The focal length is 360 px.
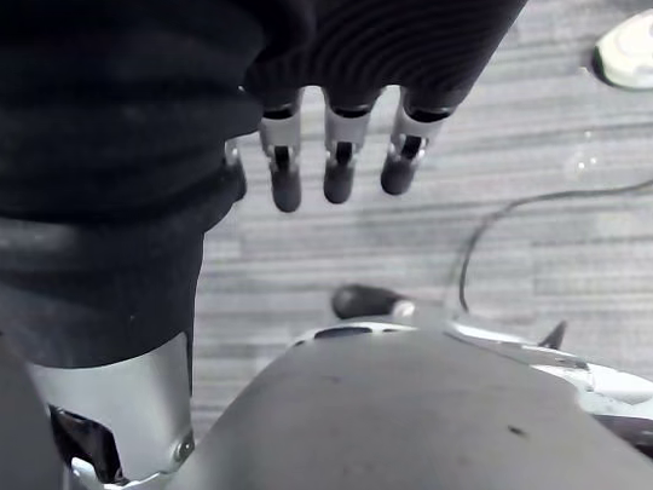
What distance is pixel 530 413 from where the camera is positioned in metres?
0.121

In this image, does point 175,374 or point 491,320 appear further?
point 491,320

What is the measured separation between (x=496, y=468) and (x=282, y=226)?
56.8cm

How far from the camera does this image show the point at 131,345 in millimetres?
65

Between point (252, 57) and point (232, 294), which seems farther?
point (232, 294)

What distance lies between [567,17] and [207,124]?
73.8cm

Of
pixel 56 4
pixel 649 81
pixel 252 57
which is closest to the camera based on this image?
pixel 56 4

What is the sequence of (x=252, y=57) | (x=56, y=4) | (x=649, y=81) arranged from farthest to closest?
(x=649, y=81), (x=252, y=57), (x=56, y=4)

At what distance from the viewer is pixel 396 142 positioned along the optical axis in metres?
0.149

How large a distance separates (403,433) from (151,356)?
0.243 feet

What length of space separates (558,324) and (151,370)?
2.005ft

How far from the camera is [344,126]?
0.414 ft

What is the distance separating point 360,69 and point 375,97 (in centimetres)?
1.6

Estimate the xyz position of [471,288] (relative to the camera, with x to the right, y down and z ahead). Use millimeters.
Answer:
(229, 69, 570)

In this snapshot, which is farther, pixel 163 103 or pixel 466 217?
pixel 466 217

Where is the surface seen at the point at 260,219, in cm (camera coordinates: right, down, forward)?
(-11.5, -4.5, 65.1)

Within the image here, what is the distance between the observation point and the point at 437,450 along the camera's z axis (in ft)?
0.322

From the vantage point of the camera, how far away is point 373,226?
60.9 centimetres

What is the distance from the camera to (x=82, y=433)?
0.069 metres

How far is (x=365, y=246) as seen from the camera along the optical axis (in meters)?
0.608

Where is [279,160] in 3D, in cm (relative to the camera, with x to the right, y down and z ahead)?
(-1.8, -3.4, 14.7)

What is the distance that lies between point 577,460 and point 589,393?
5.9 centimetres

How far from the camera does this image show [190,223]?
62mm
